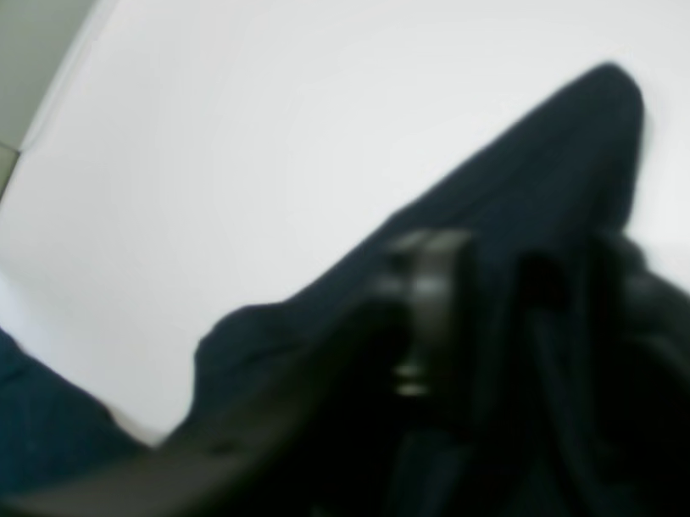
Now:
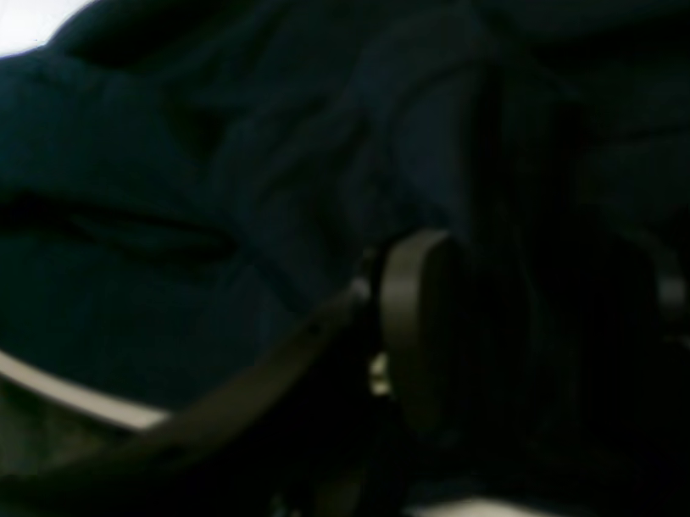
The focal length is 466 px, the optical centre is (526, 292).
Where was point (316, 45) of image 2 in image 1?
out of view
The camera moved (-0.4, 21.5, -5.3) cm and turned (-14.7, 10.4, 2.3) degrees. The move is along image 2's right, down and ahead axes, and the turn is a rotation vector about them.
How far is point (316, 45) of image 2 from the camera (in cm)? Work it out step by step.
Match in image 1: out of view, so can't triangulate
Depth ≈ 16.4 cm
